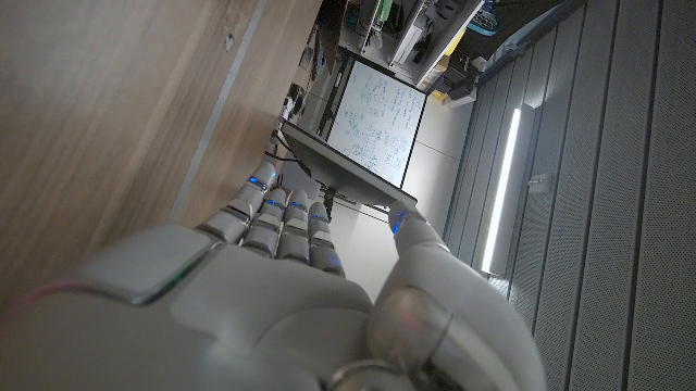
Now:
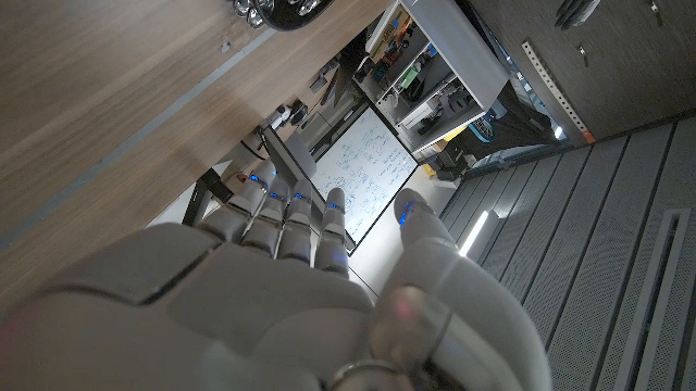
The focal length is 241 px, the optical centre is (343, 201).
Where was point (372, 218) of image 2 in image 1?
[401, 170]
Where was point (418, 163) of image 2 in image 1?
[425, 93]
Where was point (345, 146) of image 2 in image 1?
[347, 112]
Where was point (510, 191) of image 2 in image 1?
[536, 75]
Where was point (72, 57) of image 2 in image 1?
[93, 121]
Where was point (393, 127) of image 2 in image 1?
[387, 69]
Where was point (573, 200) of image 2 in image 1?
[618, 48]
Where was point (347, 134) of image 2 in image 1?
[344, 99]
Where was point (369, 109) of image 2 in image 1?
[356, 63]
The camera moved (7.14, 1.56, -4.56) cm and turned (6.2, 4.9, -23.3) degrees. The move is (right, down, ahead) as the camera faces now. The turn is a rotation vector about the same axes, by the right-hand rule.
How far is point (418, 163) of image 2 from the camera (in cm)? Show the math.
In image 1: (425, 93)
Lens distortion: small, but non-square pixels can throw off triangulation
Depth ~ 237.2 cm
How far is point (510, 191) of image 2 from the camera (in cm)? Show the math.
In image 1: (536, 75)
Lens distortion: small, but non-square pixels can throw off triangulation
Depth ~ 212.3 cm
